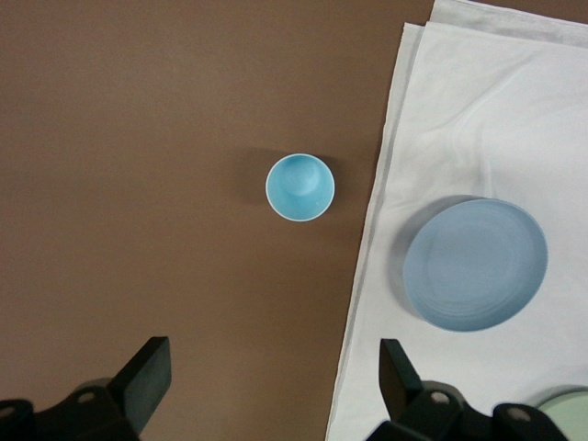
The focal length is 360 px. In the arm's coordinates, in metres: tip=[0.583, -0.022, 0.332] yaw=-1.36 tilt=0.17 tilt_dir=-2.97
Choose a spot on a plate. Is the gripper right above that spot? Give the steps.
Plate: at (476, 261)
Going straight down, the gripper lands at: (289, 219)
Gap right in the image ≈ 0.260 m
Gap up in the image ≈ -0.081 m
Image right, in the arm's axes = (cos(yaw), sin(yaw)) = (cos(-1.36), sin(-1.36)) = (0.209, -0.978)
Image up, in the arm's axes = (-sin(yaw), cos(yaw)) = (0.978, 0.209)
Move = gap right × image right + gap up × image up = 0.260 × (0.209, -0.978) + (-0.081) × (0.978, 0.209) = (-0.025, -0.271) m
New position = tip + move = (0.583, -0.022) + (-0.025, -0.271) = (0.558, -0.293) m
Length of the move = √((-0.025)² + (-0.271)²) = 0.272 m
Lined up (within 0.02 m)? 0.272 ≥ 0.02, so no
